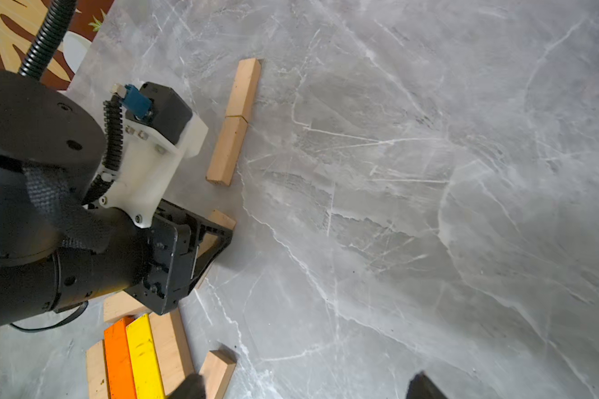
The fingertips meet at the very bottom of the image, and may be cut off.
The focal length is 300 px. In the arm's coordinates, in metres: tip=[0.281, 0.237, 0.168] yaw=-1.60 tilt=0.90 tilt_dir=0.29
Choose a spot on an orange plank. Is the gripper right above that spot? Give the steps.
Orange plank: at (120, 378)
Where the gripper would land: (380, 366)
Error right in the image ~ -0.249 m
Error up in the image ~ -0.016 m
Image right, in the arm's axes = (cos(yaw), sin(yaw)) = (cos(-1.60), sin(-1.60)) = (-0.029, -1.000)
Image up, in the arm's axes = (-sin(yaw), cos(yaw)) = (1.000, -0.029)
Move = error right * image right + error up * image up = -0.249 * (-0.029, -1.000) + (-0.016) * (1.000, -0.029) = (-0.009, 0.249) m
New position = tip + move = (0.281, 0.237) + (-0.009, 0.249) = (0.272, 0.486) m
Distance to move = sqrt((-0.009)**2 + 0.249**2) = 0.249 m
Lined up (within 0.02 m)? 0.249 >= 0.02, so no
